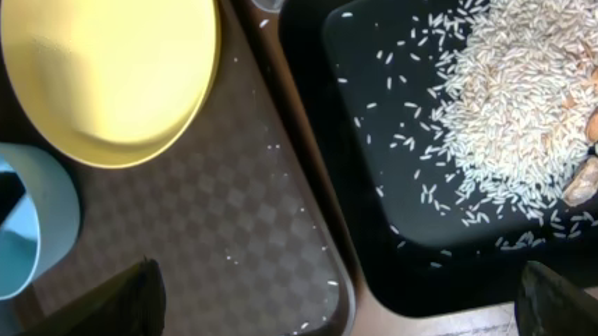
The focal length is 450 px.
At what distance from the camera does the spot at (375,53) appear?

25.7 centimeters

Distance from the spot at (375,53) to the spot at (243,319)?

20.7 centimeters

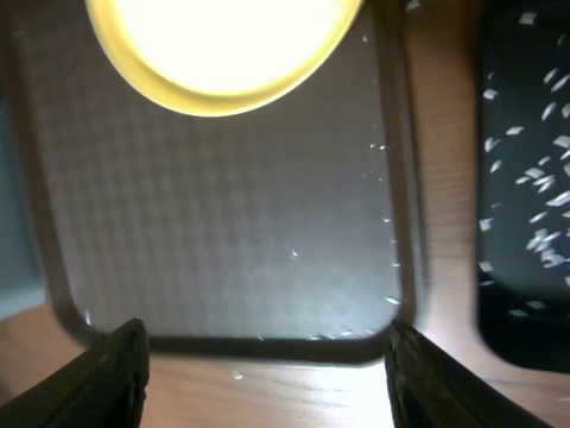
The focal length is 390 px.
At what distance from the camera does the spot at (235,326) appear?

28.3 centimeters

Distance from the spot at (36,407) to the spot at (358,144)?

20.7 centimeters

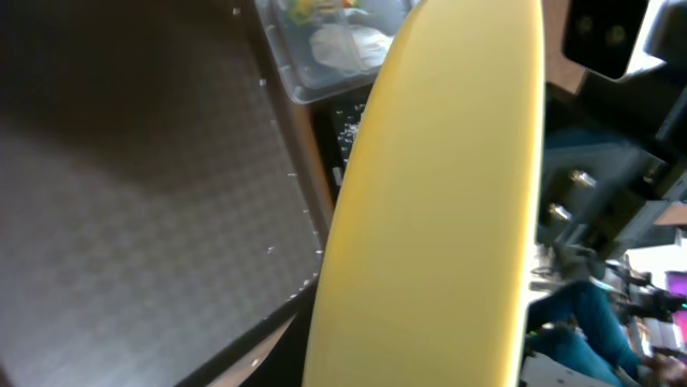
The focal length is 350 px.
At what distance from the camera does the spot at (34,339) appear?

22.9 centimeters

Distance from the spot at (34,339) to the spot at (185,368)?

10.9 centimeters

